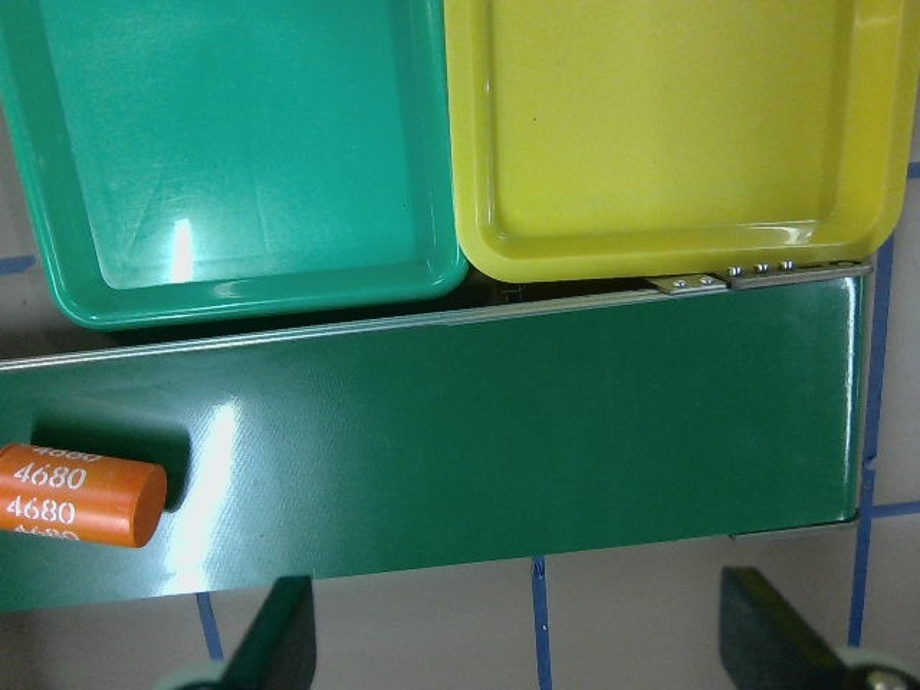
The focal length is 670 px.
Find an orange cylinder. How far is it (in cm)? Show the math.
Position in the image: (65, 495)
Edges: (74, 540), (85, 453)
Size in pixels = sqrt((85 - 74)^2 + (540 - 453)^2) = 88 px
True size: about 4.6 cm
Distance = focal length * true size / size in pixels = 670 * 4.6 / 88 = 35.0 cm
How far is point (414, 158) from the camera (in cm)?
40.3
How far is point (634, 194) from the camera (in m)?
0.41
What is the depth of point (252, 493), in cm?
38.7
